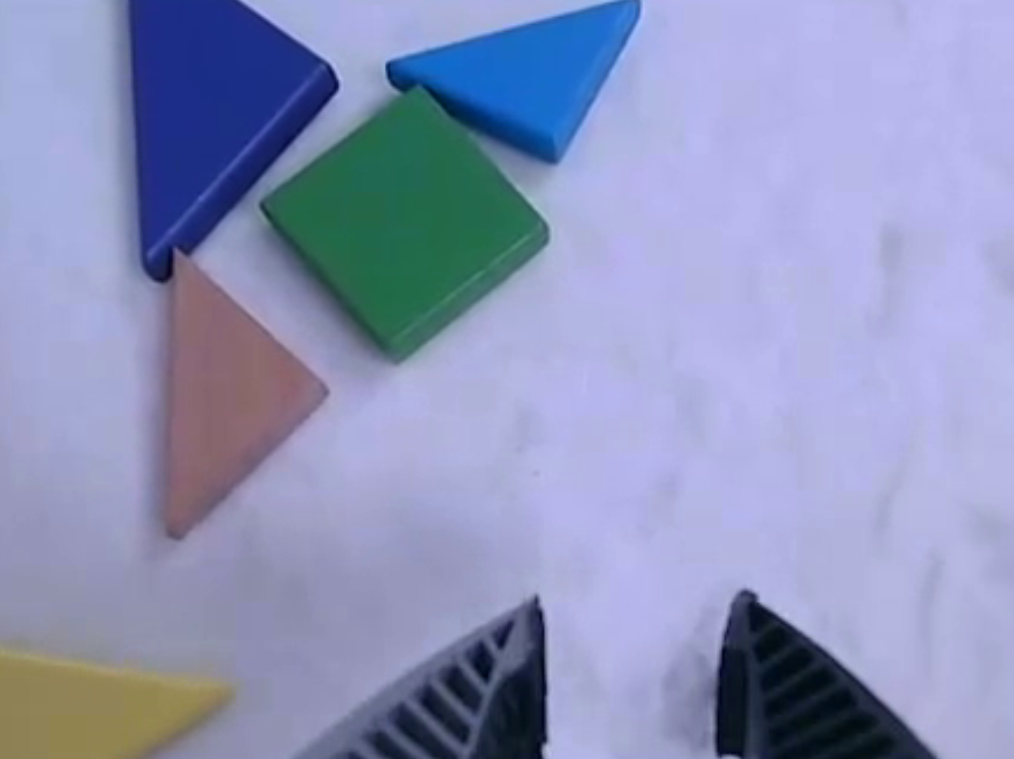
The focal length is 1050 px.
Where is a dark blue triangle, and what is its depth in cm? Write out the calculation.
Position in the image: (213, 92)
Edges: (131, 105), (332, 96)
Apparent size = sqrt((332 - 131)^2 + (105 - 96)^2) = 201 px
Physical size ≈ 3.5 cm
Depth = focal length * physical size / apparent size = 1050 * 3.5 / 201 = 18.3 cm
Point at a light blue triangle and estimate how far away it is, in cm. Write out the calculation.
Position in the image: (526, 68)
Edges: (511, 28), (546, 162)
Apparent size = sqrt((546 - 511)^2 + (162 - 28)^2) = 138 px
Physical size ≈ 2.6 cm
Depth = focal length * physical size / apparent size = 1050 * 2.6 / 138 = 19.8 cm
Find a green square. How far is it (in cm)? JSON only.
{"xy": [407, 218], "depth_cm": 18.3}
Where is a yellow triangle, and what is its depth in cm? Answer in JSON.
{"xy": [5, 746], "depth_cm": 16.4}
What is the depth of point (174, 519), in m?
0.174
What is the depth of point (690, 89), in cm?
19.7
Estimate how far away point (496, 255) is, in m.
0.182
